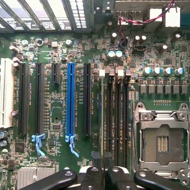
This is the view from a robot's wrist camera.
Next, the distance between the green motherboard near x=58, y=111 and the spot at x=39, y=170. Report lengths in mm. 77 mm
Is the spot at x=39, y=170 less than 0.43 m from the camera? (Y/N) Y
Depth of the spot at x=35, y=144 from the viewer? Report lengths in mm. 200 mm
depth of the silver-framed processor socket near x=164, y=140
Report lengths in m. 0.195 m
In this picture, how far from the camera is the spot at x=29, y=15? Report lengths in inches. 6.6 in
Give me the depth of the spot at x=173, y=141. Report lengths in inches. 7.7 in
